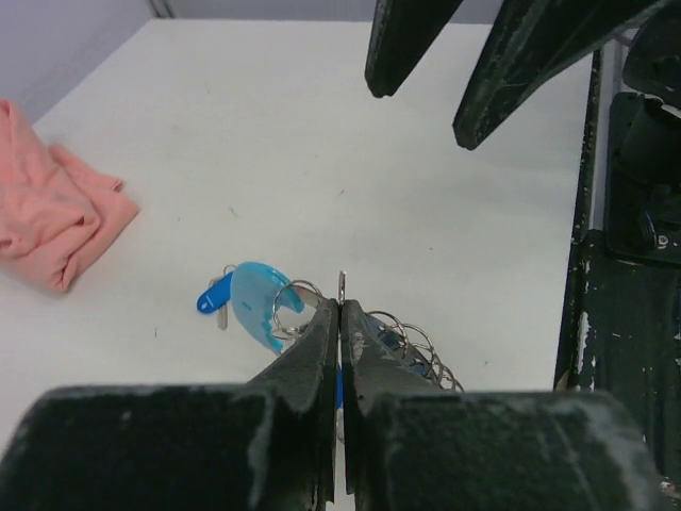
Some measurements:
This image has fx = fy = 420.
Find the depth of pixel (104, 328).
Roughly 14.2 inches
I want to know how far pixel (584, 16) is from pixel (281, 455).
Roughly 5.1 inches
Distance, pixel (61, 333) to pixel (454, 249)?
Roughly 13.9 inches
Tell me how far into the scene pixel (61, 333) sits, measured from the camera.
Roughly 14.3 inches
